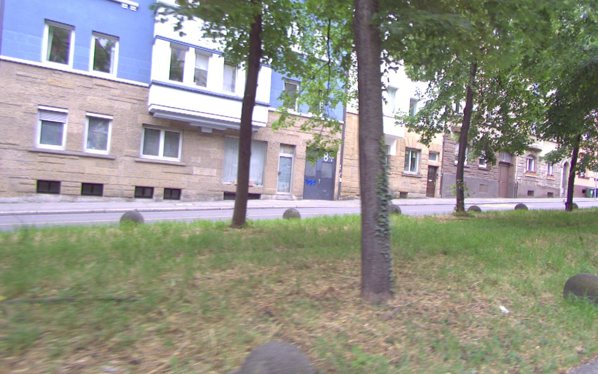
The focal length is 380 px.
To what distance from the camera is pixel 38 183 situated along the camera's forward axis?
50.1 feet

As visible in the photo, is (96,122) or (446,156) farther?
(446,156)

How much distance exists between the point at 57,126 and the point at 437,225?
49.0 feet

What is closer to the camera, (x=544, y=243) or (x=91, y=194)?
(x=544, y=243)

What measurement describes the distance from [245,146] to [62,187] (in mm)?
11369

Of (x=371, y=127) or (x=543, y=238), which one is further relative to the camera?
(x=543, y=238)

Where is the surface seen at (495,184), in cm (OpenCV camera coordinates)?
(1550, -17, 2934)

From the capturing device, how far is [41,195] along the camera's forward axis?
14967 mm

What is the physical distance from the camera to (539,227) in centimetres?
869

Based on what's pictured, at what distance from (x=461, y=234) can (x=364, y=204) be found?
4199 millimetres

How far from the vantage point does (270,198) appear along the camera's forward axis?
18.8 metres

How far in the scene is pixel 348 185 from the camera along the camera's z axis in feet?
73.0

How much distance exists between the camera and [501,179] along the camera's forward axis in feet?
99.9

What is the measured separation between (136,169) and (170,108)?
2.98 metres

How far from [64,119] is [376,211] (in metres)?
15.7

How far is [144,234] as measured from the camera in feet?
20.9

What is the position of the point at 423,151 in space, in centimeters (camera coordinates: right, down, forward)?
(843, -233, 2522)

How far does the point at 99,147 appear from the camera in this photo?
16077 mm

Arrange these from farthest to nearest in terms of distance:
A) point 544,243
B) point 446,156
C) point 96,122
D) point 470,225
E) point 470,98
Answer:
point 446,156 → point 96,122 → point 470,98 → point 470,225 → point 544,243

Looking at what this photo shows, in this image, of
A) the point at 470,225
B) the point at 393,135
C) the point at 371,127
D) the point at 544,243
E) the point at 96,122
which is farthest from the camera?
the point at 393,135

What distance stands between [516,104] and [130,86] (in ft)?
50.2

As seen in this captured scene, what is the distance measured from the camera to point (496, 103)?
11.7 meters

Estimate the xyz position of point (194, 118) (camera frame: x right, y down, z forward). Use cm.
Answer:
(-476, -299, 1714)
